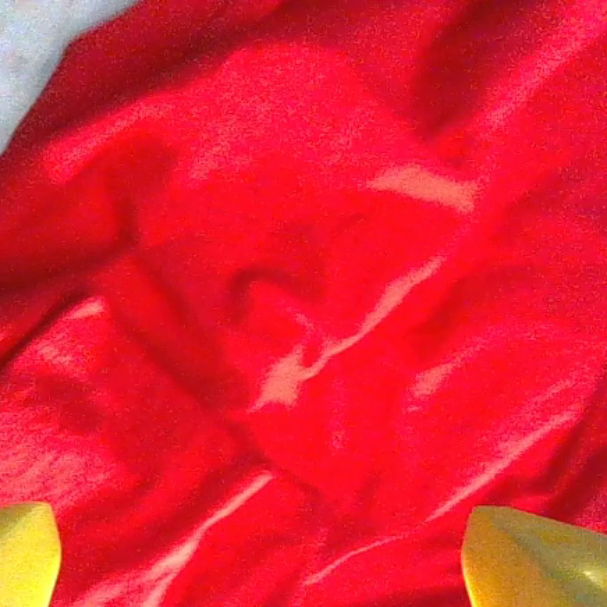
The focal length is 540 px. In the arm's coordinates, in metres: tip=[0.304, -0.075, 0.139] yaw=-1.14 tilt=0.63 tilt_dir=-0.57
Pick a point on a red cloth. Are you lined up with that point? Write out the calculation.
Red cloth: pixel (309, 279)
Where the gripper would land, going straight down: (97, 395)
Error right in the image ~ 0.085 m
Error up in the image ~ 0.038 m
Image right, in the arm's axes = (cos(yaw), sin(yaw)) = (cos(-1.14), sin(-1.14)) = (0.418, -0.909)
Image up, in the arm's axes = (-sin(yaw), cos(yaw)) = (0.909, 0.418)
Move = error right * image right + error up * image up = 0.085 * (0.418, -0.909) + 0.038 * (0.909, 0.418) = (0.070, -0.061) m
New position = tip + move = (0.304, -0.075) + (0.070, -0.061) = (0.374, -0.136) m
Distance to move = sqrt(0.070**2 + (-0.061)**2) = 0.093 m
Lined up (within 0.02 m)? 0.093 >= 0.02, so no
